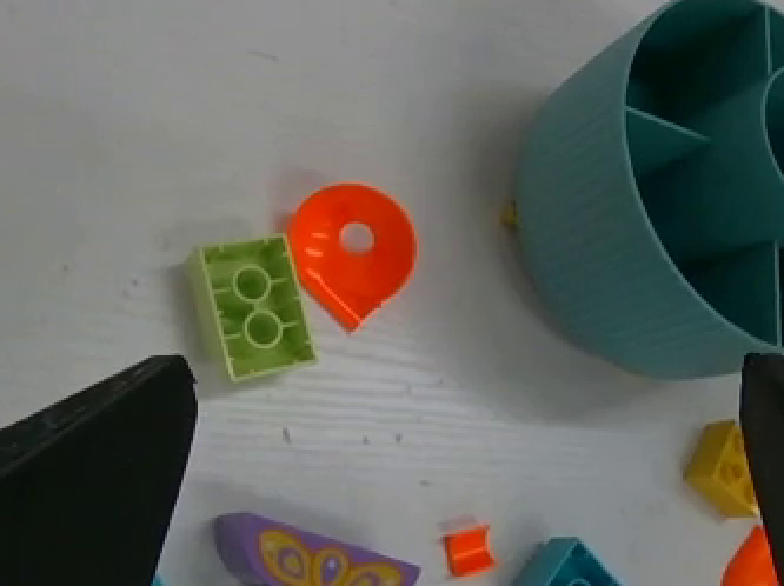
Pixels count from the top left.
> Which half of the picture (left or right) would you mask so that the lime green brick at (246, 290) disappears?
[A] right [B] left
B
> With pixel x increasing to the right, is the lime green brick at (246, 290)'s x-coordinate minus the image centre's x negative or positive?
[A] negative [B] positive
A
